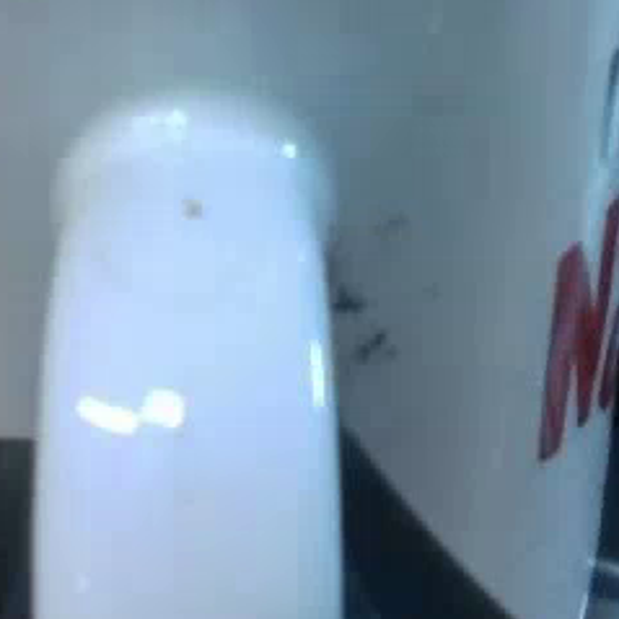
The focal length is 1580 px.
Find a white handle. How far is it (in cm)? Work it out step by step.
Location: (187, 493)
Edges: (40, 438), (335, 438)
Size in pixels = 335 - 40 = 295 px
Real size: about 1.7 cm
Distance = focal length * real size / size in pixels = 1580 * 1.7 / 295 = 9.1 cm
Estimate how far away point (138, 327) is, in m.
0.09
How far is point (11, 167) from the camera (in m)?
0.12
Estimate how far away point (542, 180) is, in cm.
12.7
